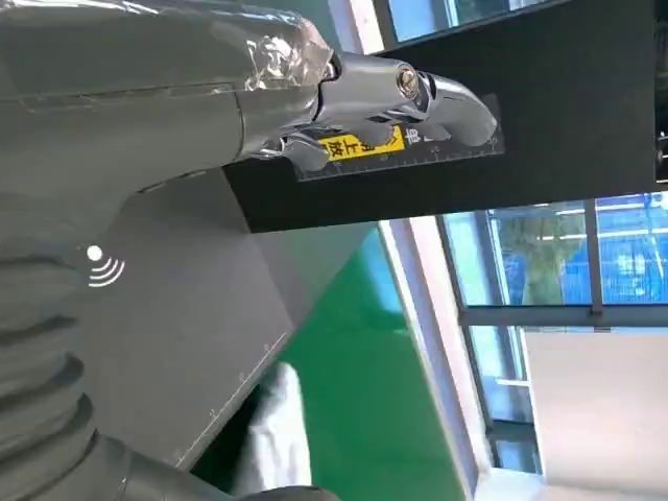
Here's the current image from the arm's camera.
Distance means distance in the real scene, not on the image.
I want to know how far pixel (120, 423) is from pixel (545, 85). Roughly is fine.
42 centimetres
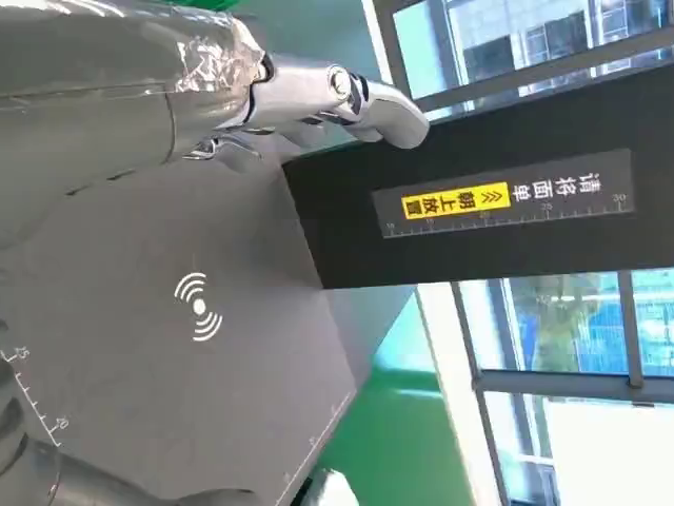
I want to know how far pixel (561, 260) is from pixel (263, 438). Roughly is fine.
30 centimetres
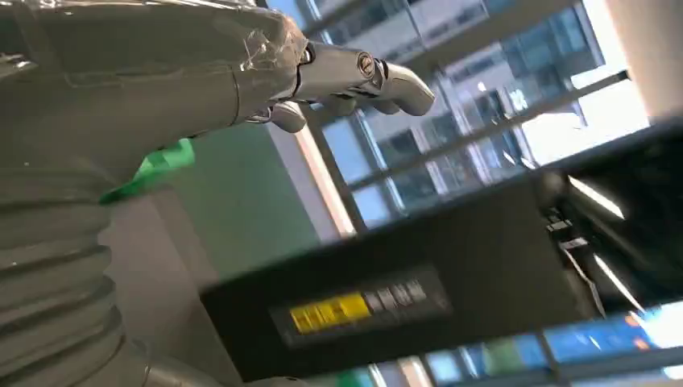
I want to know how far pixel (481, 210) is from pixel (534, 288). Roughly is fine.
9 centimetres
